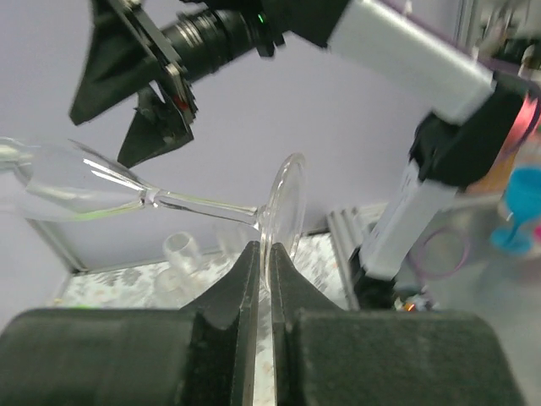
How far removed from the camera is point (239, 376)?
0.060 m

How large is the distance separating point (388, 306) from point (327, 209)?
363mm

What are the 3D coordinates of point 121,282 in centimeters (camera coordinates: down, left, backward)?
(19.3, 39.2, -84.6)

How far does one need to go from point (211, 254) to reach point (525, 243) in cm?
72.4

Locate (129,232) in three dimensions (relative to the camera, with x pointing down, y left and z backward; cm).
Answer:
(6.7, 39.0, -89.4)

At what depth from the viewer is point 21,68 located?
2.041 feet

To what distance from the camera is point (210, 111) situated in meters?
0.695

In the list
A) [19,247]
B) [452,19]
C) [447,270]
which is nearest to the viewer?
[452,19]

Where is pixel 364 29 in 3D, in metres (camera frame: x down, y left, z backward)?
(-0.169, -0.087, -0.309)

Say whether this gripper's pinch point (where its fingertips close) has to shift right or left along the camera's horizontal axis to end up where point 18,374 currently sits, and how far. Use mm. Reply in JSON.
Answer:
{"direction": "left", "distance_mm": 20}

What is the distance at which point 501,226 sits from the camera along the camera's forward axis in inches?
29.63

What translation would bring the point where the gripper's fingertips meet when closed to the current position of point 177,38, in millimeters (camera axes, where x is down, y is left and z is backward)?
(-173, 84, -149)

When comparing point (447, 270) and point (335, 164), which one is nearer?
point (447, 270)

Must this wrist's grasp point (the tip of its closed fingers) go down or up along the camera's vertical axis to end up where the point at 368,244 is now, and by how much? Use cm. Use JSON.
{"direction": "down", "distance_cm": 4.2}

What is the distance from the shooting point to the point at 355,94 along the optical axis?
2.265 ft

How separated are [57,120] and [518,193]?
38.55 inches

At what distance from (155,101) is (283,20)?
15.4cm

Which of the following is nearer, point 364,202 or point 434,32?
point 434,32

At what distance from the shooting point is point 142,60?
0.260 m

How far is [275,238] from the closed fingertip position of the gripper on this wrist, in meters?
0.009

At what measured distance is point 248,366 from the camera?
0.059m

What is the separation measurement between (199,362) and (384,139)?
0.792 m

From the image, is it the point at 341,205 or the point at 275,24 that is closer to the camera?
the point at 275,24

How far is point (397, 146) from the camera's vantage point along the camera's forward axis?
0.776 m

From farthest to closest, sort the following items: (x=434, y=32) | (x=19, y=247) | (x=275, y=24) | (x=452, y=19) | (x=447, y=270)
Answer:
(x=19, y=247)
(x=447, y=270)
(x=452, y=19)
(x=434, y=32)
(x=275, y=24)

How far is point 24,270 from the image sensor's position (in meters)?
0.783

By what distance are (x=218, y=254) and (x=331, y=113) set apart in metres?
0.446
